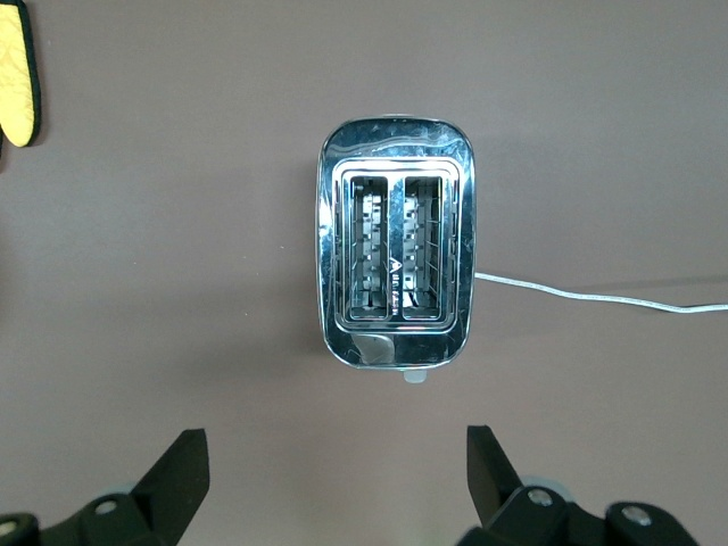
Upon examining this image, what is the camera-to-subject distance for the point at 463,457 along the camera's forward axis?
64.7cm

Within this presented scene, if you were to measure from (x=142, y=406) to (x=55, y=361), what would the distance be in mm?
141

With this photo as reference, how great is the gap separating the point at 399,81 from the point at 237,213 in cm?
27.8

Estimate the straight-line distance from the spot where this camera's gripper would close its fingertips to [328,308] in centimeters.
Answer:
27.2

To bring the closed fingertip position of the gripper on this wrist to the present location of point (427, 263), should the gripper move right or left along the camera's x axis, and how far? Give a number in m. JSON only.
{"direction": "right", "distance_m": 0.074}

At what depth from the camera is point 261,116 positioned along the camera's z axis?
0.581 metres

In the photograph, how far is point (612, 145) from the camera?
58.0 cm

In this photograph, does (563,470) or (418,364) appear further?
(563,470)

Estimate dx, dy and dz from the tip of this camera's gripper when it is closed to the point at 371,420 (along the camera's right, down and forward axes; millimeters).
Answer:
(17, 152, 476)

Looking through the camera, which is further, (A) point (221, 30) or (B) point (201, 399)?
(B) point (201, 399)

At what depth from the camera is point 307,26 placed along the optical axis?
564 mm

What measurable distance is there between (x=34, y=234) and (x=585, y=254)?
0.762 metres

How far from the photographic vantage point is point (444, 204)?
0.419 metres

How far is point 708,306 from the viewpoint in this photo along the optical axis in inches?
23.85

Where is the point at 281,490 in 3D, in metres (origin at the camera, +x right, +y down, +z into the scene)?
(-0.128, 0.325, 0.658)

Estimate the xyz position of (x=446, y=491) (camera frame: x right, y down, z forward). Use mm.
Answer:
(119, 325, 655)

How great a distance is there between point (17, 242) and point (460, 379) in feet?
2.132

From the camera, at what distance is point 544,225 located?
596mm

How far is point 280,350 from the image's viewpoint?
0.627m

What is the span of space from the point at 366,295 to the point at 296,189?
0.219 meters

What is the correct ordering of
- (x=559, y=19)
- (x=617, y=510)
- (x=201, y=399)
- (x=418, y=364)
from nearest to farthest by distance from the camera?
(x=617, y=510), (x=418, y=364), (x=559, y=19), (x=201, y=399)

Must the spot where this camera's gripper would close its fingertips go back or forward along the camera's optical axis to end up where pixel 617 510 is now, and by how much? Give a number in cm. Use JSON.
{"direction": "back", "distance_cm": 6.8}

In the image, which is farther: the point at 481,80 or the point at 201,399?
the point at 201,399

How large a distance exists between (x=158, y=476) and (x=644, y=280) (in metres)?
0.657

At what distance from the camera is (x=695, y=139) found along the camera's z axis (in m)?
0.577

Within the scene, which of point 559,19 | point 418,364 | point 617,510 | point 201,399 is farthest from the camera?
point 201,399

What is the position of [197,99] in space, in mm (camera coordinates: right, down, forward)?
(-224, -232, 579)
